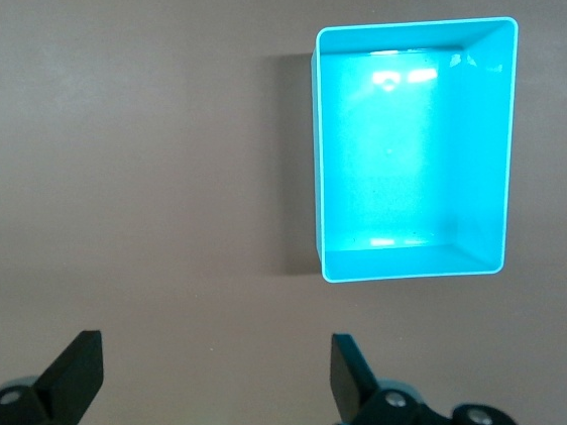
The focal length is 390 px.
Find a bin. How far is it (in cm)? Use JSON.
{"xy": [413, 148], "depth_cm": 59.0}
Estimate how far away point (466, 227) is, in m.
0.581
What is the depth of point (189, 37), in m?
0.563
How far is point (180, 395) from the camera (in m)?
0.662
